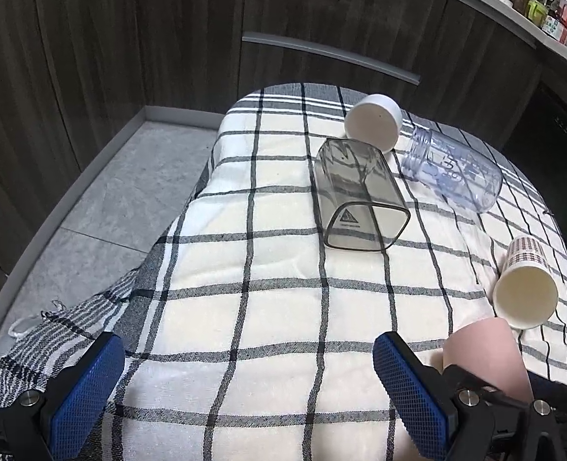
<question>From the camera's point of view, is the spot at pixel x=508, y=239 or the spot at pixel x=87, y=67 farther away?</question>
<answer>the spot at pixel x=87, y=67</answer>
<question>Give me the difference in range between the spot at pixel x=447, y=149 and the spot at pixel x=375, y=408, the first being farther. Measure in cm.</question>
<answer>12.6 centimeters</answer>
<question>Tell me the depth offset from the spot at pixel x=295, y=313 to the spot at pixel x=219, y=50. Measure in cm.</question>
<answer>66.9 centimeters</answer>
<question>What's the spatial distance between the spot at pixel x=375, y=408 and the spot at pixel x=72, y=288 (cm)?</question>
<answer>79.1 centimeters</answer>
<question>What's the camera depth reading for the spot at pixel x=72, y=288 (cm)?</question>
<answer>65.4 centimeters</answer>
